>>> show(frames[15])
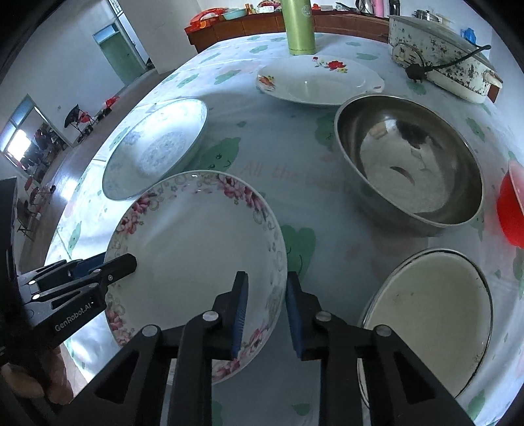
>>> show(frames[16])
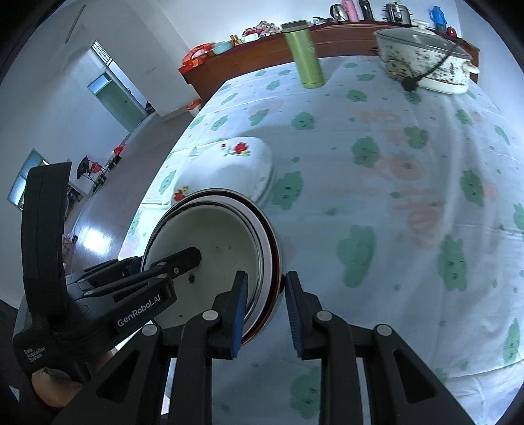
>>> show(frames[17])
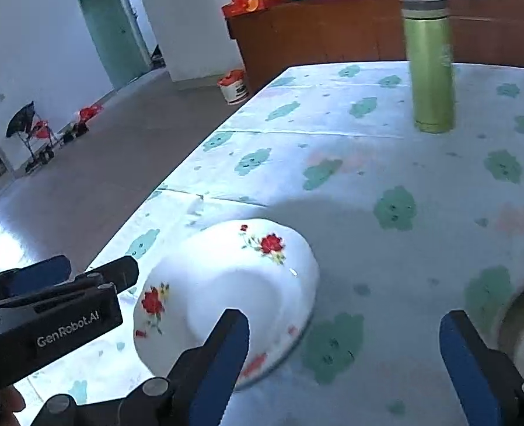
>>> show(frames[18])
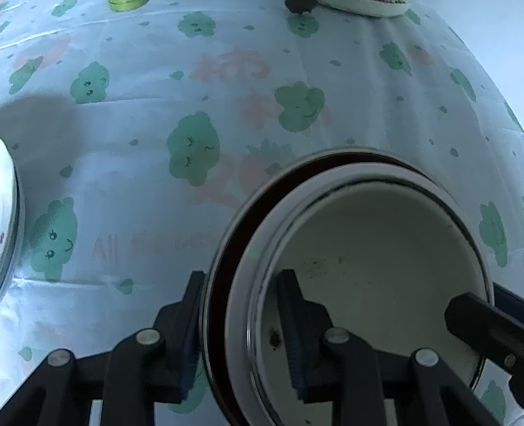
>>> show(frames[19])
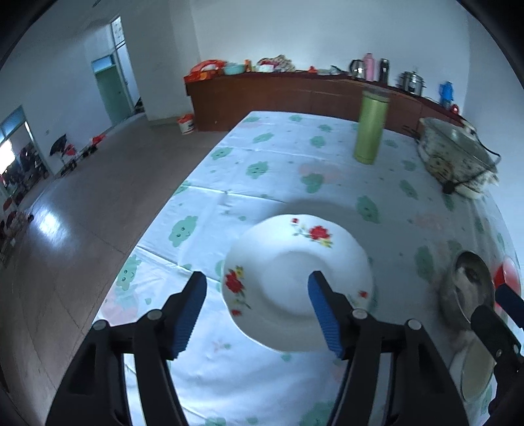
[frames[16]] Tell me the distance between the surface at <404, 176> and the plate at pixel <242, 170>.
about 24.5cm
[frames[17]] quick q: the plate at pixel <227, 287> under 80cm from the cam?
yes
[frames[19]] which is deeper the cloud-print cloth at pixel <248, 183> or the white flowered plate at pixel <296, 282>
the cloud-print cloth
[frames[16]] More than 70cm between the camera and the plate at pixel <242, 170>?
no
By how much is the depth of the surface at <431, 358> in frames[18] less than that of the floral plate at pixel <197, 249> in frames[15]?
10.1cm
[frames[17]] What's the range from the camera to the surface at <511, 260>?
about 26.1cm
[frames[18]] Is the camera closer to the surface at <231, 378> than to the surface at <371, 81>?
yes
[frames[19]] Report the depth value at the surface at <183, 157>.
about 220.1cm
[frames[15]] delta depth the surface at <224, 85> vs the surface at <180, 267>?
about 13.0cm
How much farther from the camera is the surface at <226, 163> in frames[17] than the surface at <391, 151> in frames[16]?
31.6cm
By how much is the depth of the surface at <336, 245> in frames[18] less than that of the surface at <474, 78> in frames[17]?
40.5cm
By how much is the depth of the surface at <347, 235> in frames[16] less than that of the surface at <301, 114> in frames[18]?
4.3cm
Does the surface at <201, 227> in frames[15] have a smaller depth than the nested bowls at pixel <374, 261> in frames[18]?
no
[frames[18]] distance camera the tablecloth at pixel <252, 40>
about 30.3cm
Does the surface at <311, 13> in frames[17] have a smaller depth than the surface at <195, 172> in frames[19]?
no
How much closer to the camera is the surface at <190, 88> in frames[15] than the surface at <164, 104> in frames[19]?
253.9cm
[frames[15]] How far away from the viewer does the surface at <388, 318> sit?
about 11.5cm
